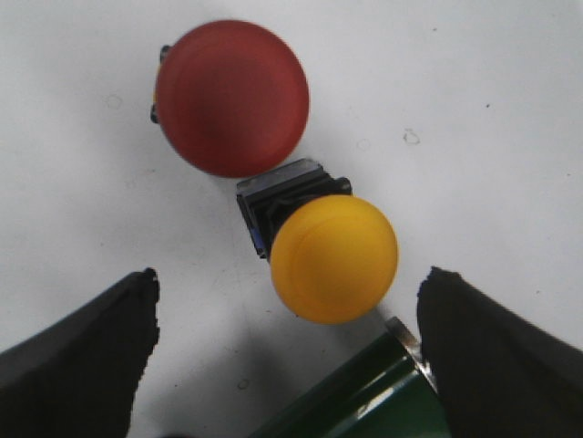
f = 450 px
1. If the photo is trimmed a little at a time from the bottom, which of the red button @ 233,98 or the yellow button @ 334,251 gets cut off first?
the yellow button
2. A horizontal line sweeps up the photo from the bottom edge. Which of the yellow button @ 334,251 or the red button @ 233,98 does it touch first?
the yellow button
